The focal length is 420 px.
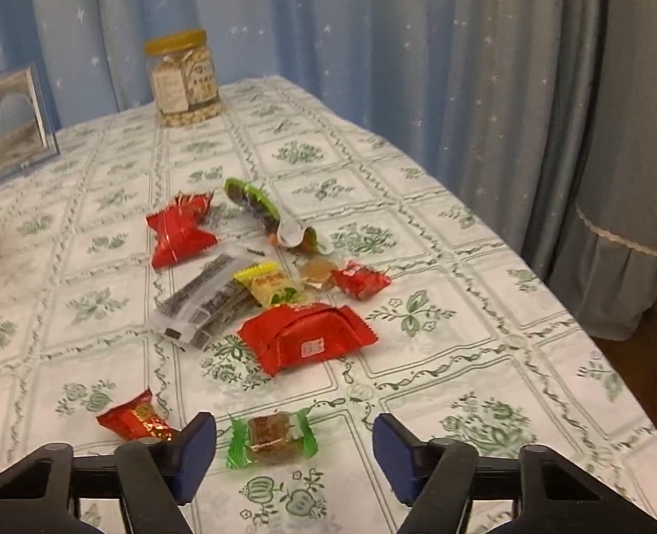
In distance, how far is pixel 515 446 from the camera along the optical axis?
18.1 cm

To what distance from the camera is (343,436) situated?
194 mm

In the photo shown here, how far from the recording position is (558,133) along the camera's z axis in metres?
1.120

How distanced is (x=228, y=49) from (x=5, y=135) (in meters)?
0.468

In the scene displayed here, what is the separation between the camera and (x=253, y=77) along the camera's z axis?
81.9cm

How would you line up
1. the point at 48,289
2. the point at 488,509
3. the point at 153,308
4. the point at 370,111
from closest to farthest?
the point at 488,509
the point at 153,308
the point at 48,289
the point at 370,111

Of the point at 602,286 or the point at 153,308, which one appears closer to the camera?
the point at 153,308

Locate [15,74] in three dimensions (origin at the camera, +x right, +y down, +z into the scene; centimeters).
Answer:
(-46.7, -32.0, 47.7)

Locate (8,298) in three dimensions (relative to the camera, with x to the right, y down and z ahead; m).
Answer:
(-0.274, 0.019, 0.292)

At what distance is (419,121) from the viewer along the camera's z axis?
959mm

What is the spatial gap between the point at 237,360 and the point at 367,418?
8.2 cm

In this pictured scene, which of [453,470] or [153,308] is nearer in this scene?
[453,470]

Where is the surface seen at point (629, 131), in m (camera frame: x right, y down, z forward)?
(0.784, -0.375, 0.866)

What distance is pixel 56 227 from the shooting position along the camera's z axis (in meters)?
0.380

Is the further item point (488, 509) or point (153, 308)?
point (153, 308)

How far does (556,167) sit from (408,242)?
1.113m

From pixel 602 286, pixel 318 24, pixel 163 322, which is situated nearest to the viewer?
pixel 163 322

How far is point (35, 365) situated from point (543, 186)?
1.387m

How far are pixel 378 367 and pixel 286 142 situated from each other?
0.323 metres

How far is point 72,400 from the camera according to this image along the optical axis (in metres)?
0.211

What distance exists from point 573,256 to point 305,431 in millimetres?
1276

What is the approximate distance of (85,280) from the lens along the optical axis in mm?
303

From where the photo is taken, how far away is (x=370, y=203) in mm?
370
